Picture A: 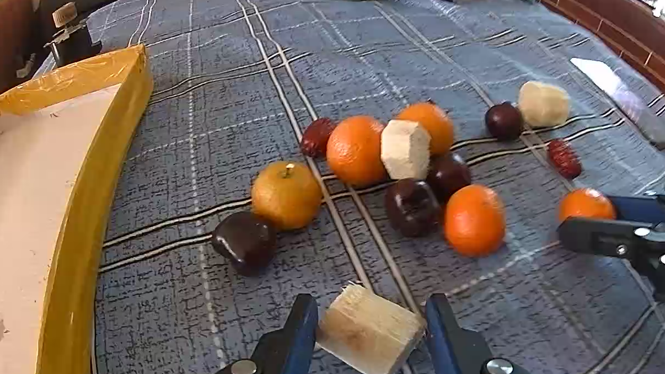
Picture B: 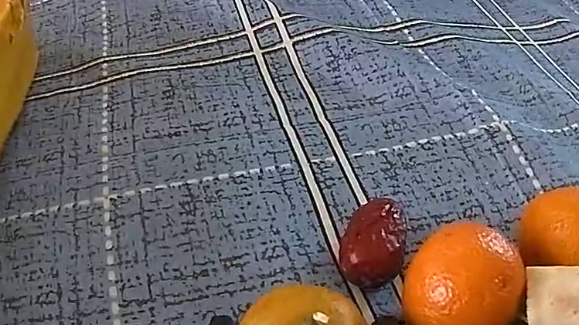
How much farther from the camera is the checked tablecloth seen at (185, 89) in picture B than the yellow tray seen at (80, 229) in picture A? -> 2.8 in
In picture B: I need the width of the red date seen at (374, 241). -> 0.8 in
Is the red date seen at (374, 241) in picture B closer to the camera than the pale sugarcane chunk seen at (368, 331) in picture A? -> No
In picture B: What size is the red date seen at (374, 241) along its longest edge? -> 1.1 in
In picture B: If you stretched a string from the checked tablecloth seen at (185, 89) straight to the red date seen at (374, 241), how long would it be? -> 4.3 in
